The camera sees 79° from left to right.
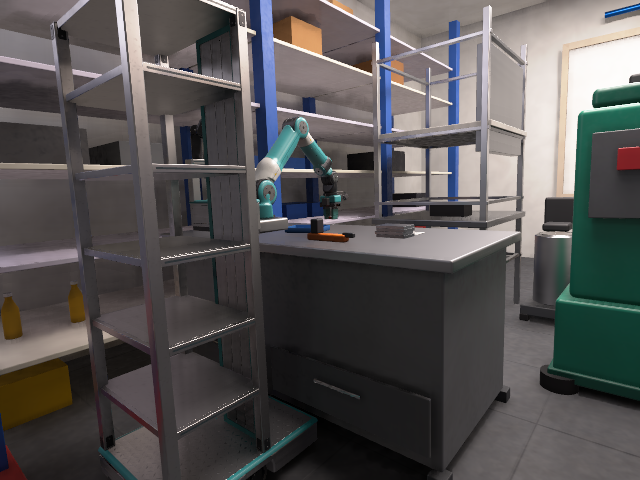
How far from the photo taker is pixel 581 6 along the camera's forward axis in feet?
15.82

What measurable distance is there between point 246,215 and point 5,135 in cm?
116.4

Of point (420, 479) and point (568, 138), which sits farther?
point (568, 138)

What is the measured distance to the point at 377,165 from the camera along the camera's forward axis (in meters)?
3.12

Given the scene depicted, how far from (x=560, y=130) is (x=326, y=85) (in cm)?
337.3

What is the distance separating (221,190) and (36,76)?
1.02 meters

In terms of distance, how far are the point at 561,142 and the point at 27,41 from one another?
5599 mm

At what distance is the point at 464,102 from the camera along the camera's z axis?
5872mm

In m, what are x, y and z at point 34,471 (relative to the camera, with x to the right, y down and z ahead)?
(-1.153, 0.935, 1.564)

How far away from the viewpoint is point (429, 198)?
3.87 metres

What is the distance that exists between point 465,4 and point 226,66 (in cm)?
500.5

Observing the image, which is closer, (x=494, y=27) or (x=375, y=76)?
(x=375, y=76)

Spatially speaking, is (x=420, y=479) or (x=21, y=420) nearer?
(x=420, y=479)

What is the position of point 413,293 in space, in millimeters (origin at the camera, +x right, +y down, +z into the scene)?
(330, 189, 1369)

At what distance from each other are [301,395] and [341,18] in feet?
9.34

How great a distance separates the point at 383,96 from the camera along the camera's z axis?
11.404 feet

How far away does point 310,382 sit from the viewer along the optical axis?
168.6 centimetres

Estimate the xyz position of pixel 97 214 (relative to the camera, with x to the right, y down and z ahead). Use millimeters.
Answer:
(-1552, -178, 2702)

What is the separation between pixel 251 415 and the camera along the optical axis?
4.849ft

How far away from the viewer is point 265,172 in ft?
4.96

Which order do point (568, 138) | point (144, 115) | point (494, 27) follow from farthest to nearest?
point (494, 27)
point (568, 138)
point (144, 115)

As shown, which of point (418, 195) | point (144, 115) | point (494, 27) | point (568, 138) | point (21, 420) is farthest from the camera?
point (494, 27)

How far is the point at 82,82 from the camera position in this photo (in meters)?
1.76
